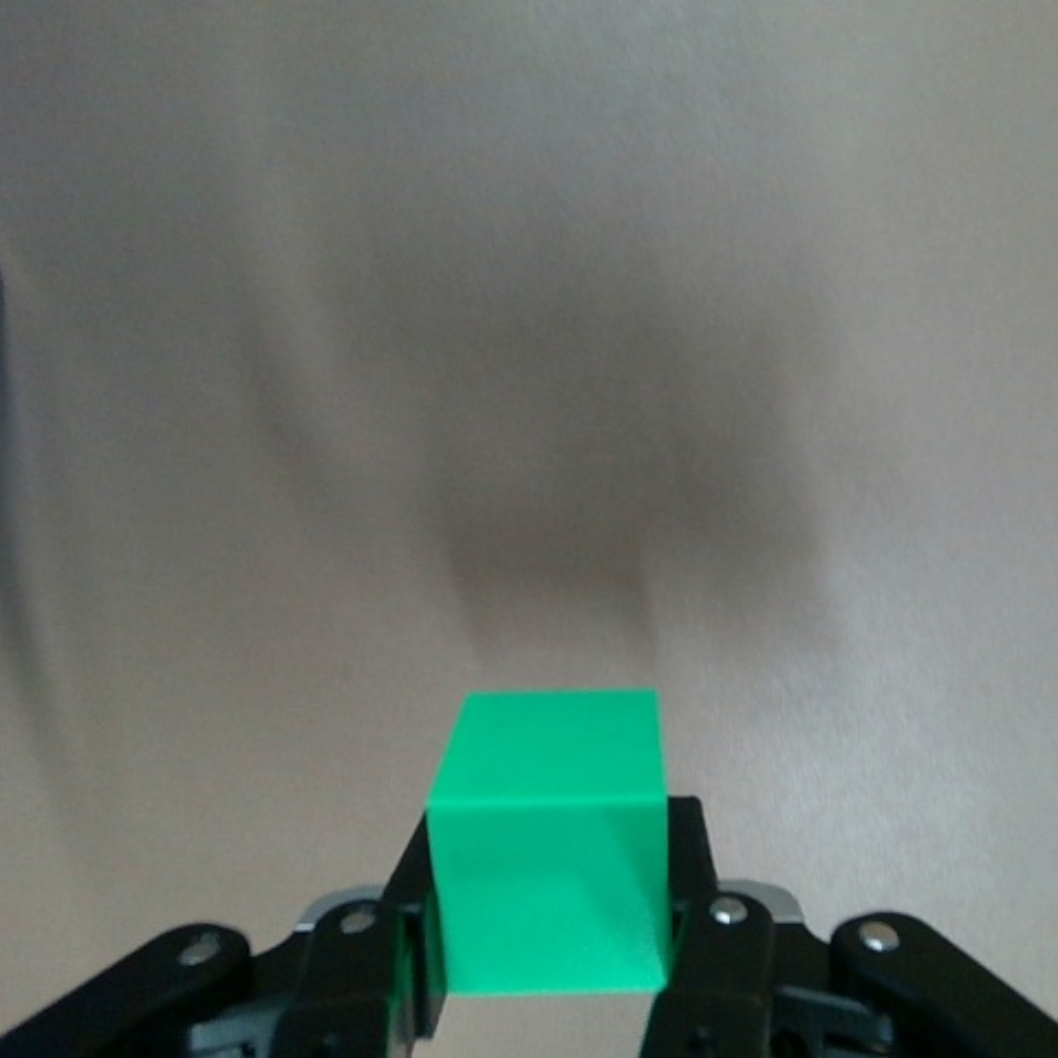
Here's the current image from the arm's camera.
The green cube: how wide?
Close to 3.4cm.
